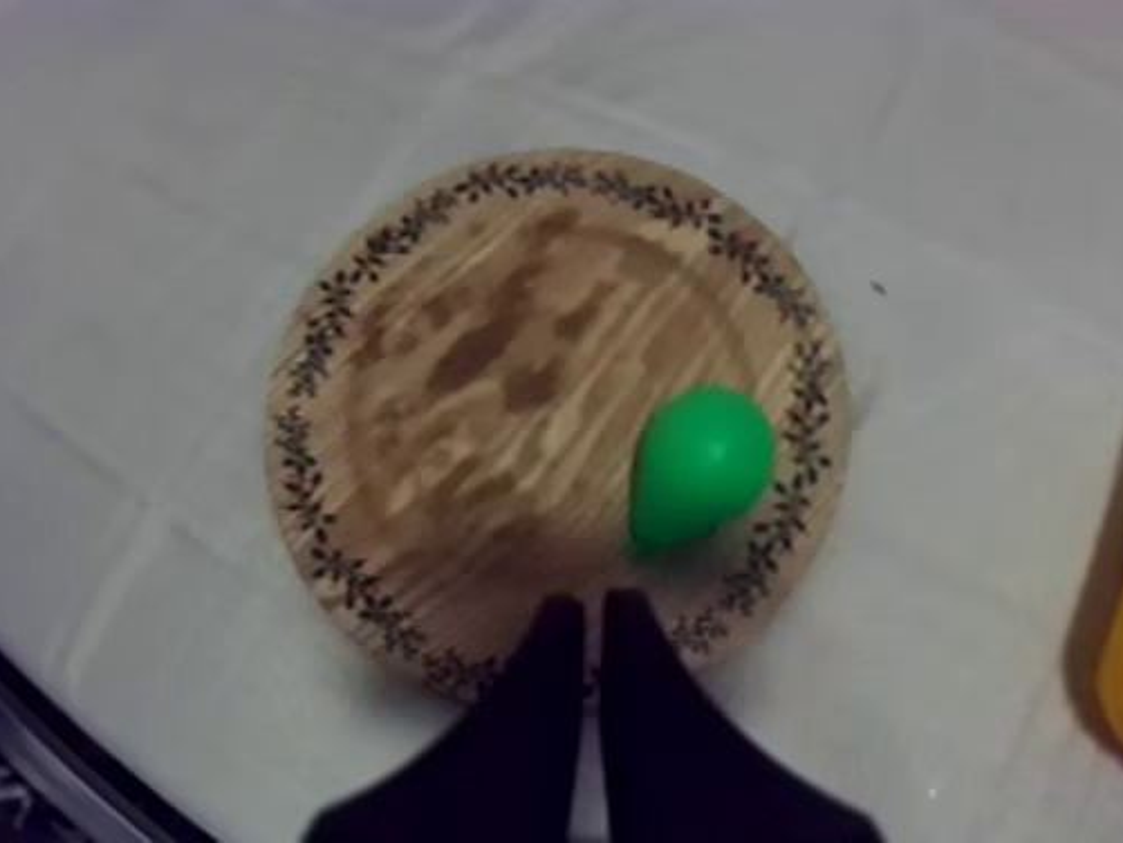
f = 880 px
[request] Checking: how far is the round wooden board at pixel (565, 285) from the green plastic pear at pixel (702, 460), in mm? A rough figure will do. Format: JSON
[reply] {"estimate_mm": 142}
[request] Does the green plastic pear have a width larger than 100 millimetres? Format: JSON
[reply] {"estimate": false}
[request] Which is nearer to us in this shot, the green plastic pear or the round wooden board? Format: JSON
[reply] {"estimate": "green plastic pear"}
